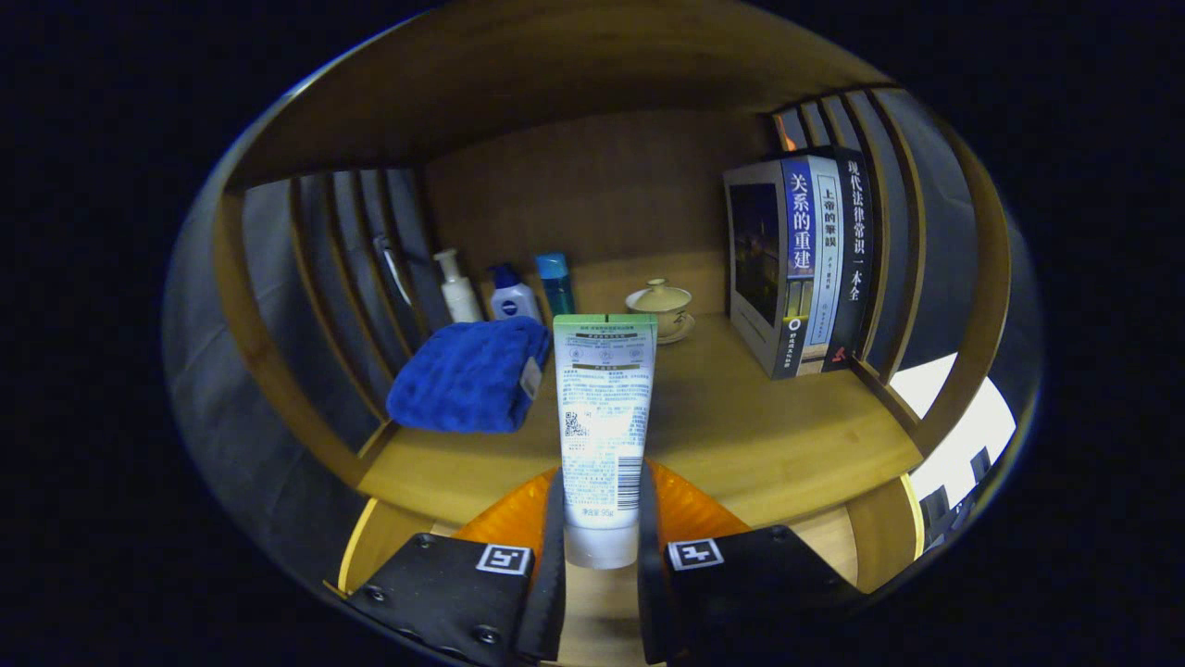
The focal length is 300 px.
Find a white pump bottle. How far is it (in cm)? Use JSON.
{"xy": [455, 287], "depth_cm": 40.1}
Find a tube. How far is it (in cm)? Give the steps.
Position in the image: (604, 421)
Edges: (560, 441), (644, 441)
Apparent span = 644 - 560 = 84 px
True span ≈ 3.4 cm
Distance = focal length × true span / apparent span = 300 × 3.4 / 84 = 12.1 cm
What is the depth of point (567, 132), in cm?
31.3
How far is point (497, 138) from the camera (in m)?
0.32
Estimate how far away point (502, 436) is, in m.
0.28
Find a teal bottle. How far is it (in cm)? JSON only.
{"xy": [555, 283], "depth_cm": 38.8}
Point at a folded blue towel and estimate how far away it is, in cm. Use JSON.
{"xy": [470, 375], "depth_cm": 28.7}
